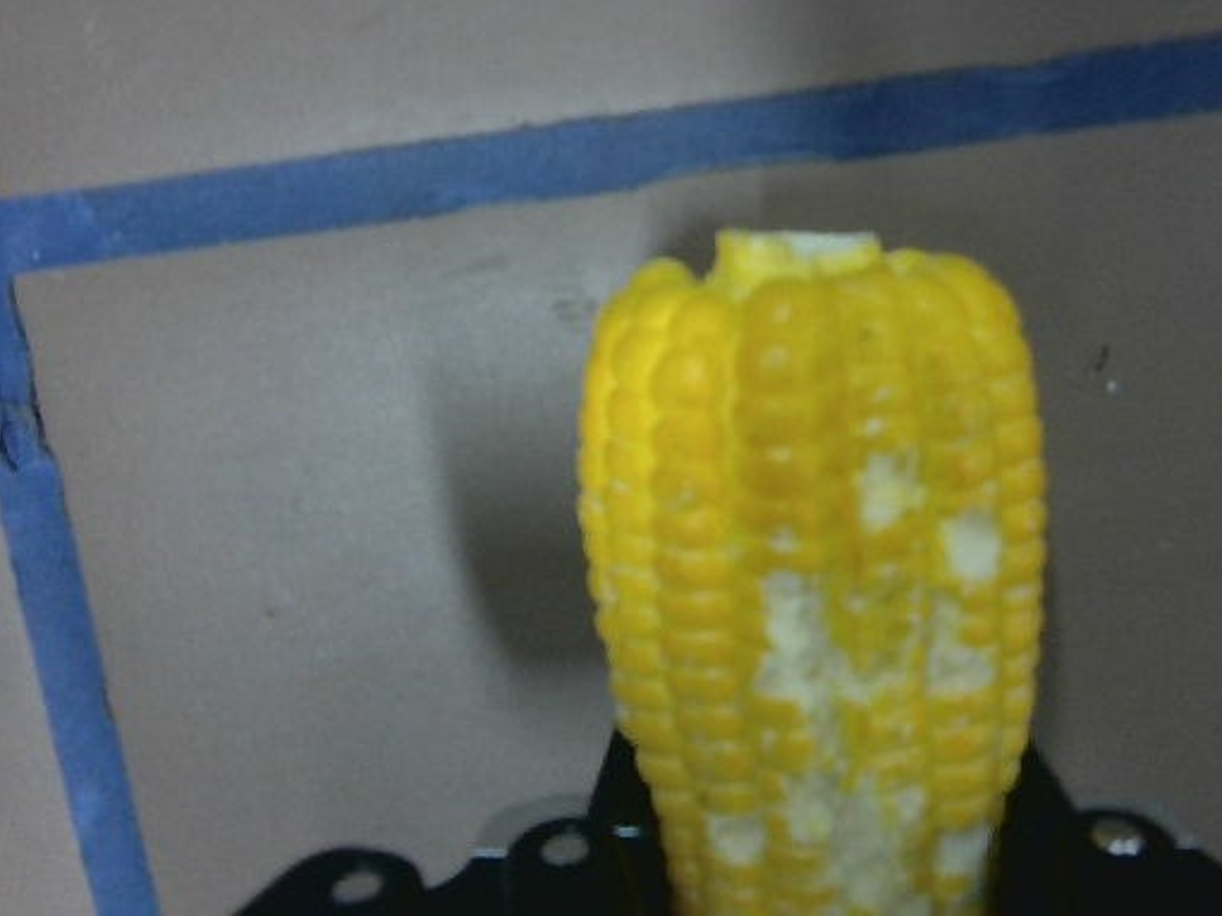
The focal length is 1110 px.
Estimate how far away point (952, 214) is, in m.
0.160
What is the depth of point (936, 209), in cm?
16.0
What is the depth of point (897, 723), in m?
0.117
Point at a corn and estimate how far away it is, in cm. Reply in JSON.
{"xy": [814, 472], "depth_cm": 11.2}
